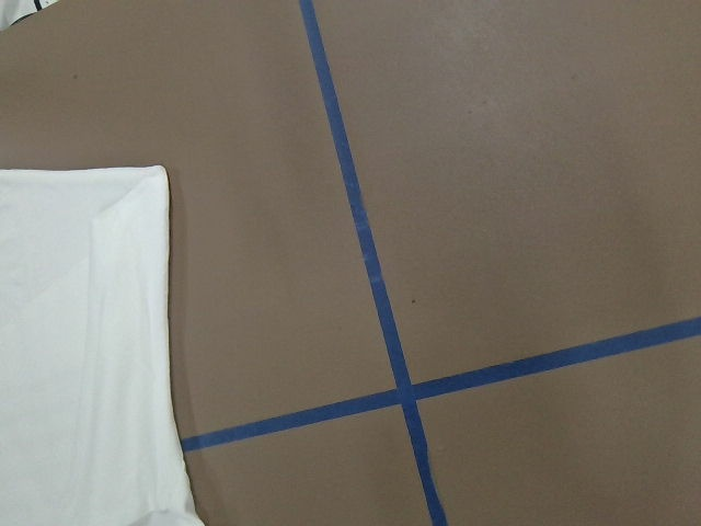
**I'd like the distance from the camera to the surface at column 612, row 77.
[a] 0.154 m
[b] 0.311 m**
b

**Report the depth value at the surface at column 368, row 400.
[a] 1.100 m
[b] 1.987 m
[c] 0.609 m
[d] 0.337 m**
d

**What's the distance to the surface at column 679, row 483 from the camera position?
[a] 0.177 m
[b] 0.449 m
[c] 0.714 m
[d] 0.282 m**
d

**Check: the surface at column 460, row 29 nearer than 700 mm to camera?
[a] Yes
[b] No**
a

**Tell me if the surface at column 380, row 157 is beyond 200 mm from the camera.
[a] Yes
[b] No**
a

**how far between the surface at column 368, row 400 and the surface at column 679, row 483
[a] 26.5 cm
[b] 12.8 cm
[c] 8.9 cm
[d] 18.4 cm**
d

